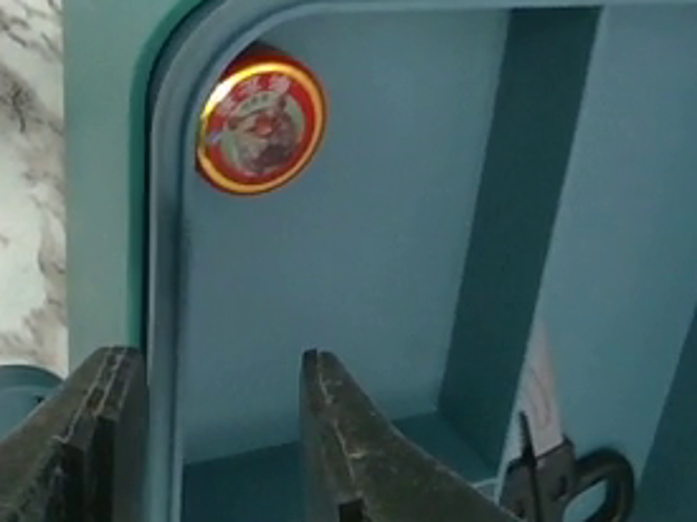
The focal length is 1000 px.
Can you tell if pixel (460,173) is more than 52 centimetres away from the camera?
No.
Tell me how far into the scene pixel (181,249) sits, measured from the camera. No need to be exact. Say it as you would aloud.
Fourteen centimetres.
Which is nearer in depth, pixel (414,150) or pixel (79,51)?
Pixel (414,150).
Distance of pixel (482,290) from the lens? No need to be exact. Say it as you would aloud.
Twenty-two centimetres.
Depth of pixel (690,239) from the viewer? No need to be exact. Say it as you would aloud.
Twenty-five centimetres.
I'd like the distance from the camera to pixel (120,492). No need to be exact. Say it as you would aloud.
Eleven centimetres.
